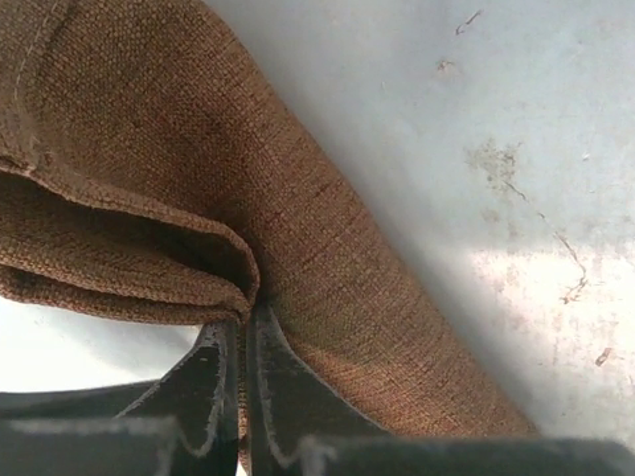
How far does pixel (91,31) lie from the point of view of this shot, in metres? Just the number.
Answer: 0.117
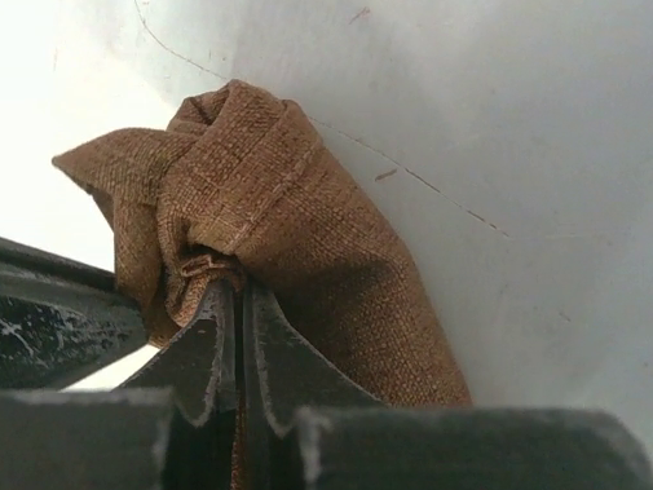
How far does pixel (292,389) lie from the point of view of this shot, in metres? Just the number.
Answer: 0.079
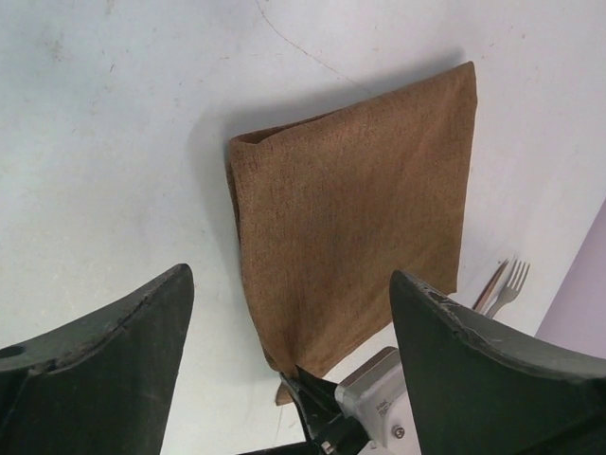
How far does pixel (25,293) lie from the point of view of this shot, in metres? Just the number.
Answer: 0.191
